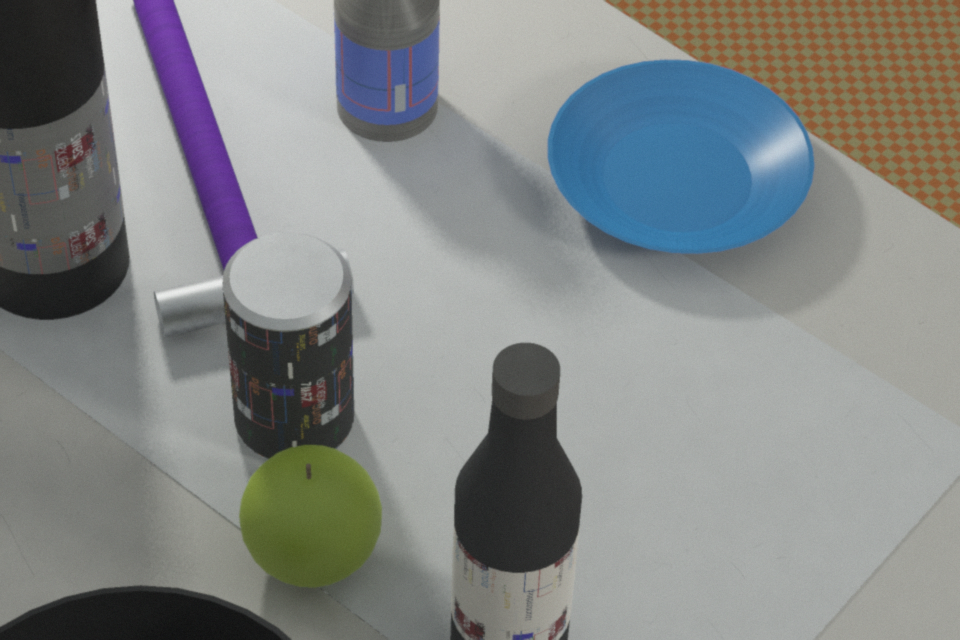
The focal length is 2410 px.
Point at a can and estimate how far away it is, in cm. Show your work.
Pixel: (290, 343)
Opposite edges: (282, 233), (300, 445)
Span in the image = sqrt((300 - 282)^2 + (445 - 233)^2) = 213 px
Actual span ≈ 11.8 cm
Distance from the camera = focal length * actual span / span in the image = 2410 * 11.8 / 213 = 133.5 cm
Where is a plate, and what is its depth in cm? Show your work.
Pixel: (680, 156)
Opposite edges: (548, 136), (812, 176)
Span in the image = sqrt((812 - 548)^2 + (176 - 136)^2) = 267 px
Actual span ≈ 15.8 cm
Distance from the camera = focal length * actual span / span in the image = 2410 * 15.8 / 267 = 142.6 cm
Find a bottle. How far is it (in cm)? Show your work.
Pixel: (517, 511)
Opposite edges: (455, 489), (581, 493)
Span in the image = sqrt((581 - 455)^2 + (493 - 489)^2) = 126 px
Actual span ≈ 5.9 cm
Distance from the camera = focal length * actual span / span in the image = 2410 * 5.9 / 126 = 112.8 cm
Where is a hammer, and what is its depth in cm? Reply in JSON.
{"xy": [203, 167], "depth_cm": 141.2}
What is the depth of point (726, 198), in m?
1.434
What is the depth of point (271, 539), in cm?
121.3
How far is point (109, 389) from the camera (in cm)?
133.5
